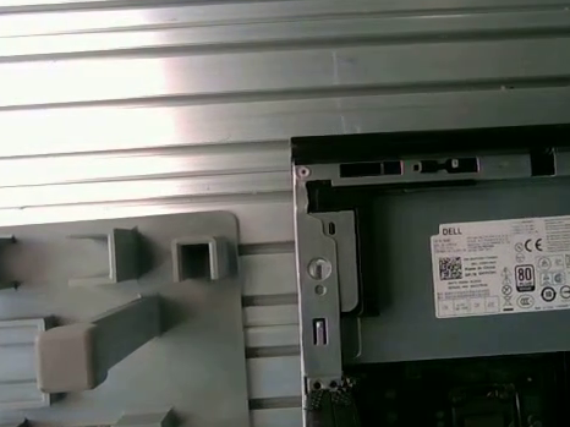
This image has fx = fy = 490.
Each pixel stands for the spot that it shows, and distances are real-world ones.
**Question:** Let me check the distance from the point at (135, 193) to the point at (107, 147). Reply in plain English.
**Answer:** A straight line from the point at (135, 193) to the point at (107, 147) would be 4.3 centimeters long.

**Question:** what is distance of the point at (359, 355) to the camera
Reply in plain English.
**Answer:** The point at (359, 355) appears at a camera distance of 21.6 centimeters.

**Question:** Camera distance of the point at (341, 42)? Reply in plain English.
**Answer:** The depth of the point at (341, 42) is 38.3 centimeters.

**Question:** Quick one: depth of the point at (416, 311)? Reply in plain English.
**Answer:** Measured from the camera, the point at (416, 311) is 21.6 centimeters away.

